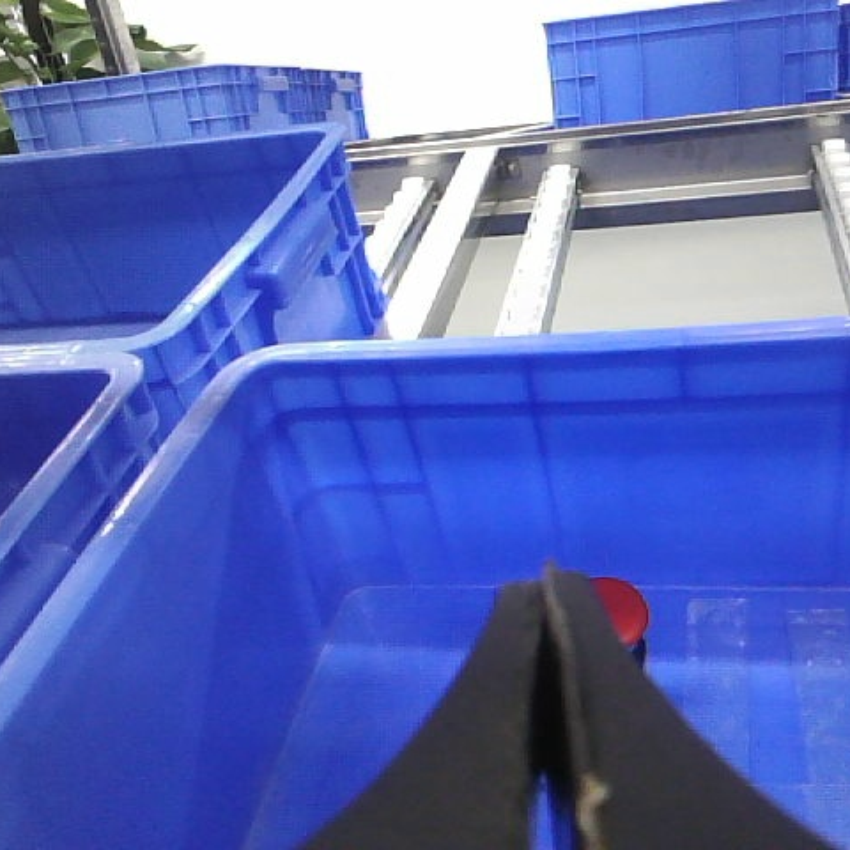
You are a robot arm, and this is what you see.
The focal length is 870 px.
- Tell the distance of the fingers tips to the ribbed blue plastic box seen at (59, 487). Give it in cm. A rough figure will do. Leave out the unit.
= 28
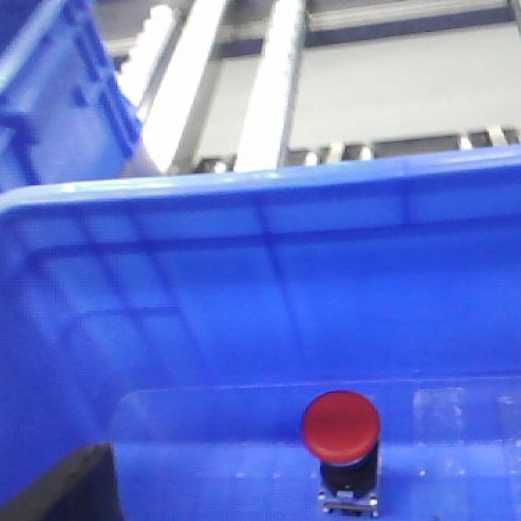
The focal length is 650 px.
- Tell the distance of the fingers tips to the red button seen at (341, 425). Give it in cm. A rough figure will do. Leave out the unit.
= 19
